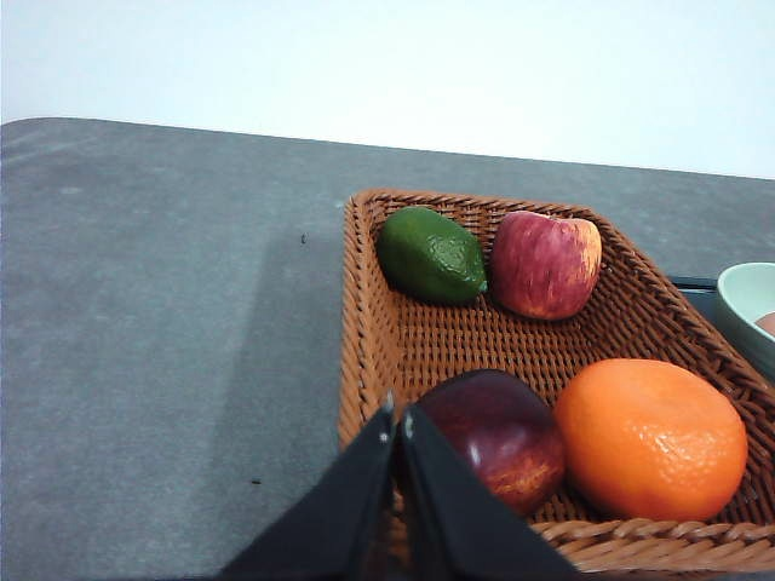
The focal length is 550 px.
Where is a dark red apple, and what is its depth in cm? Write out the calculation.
Pixel: (499, 435)
Edge pixels: (458, 377), (553, 490)
Size in the image = √((553 − 458)² + (490 − 377)²) = 148 px
Actual size ≈ 5.5 cm
Depth = focal length × actual size / size in the image = 550 × 5.5 / 148 = 20.4 cm
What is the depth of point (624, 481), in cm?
21.3
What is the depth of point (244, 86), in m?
0.67
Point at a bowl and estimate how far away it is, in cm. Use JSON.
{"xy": [747, 298], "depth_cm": 37.8}
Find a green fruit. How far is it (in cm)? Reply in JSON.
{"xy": [430, 254], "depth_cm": 35.2}
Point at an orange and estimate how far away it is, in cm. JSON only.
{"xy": [652, 437], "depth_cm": 21.3}
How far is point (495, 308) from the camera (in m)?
0.38
